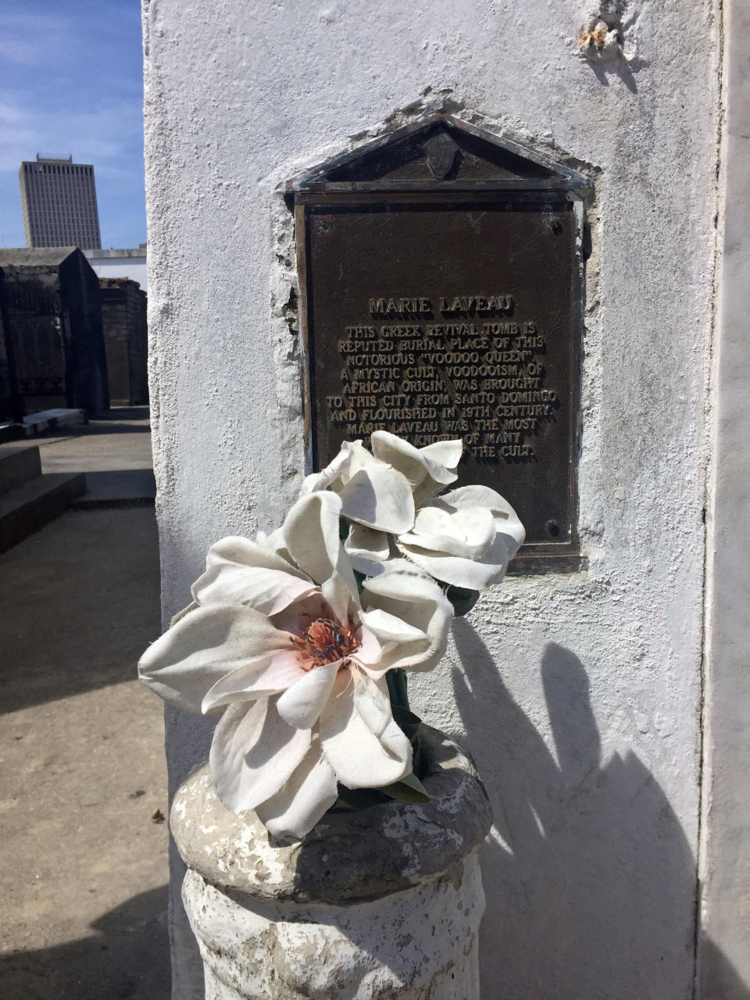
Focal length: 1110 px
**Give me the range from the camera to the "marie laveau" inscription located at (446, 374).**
~113.9 centimetres

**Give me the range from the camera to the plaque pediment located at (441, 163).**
~111.4 centimetres

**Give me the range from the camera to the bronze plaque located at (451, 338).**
~113.5 centimetres

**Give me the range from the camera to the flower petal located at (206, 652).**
~83.4 centimetres

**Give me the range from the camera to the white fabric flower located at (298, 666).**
~83.6 centimetres

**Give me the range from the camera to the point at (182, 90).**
~109.1 centimetres

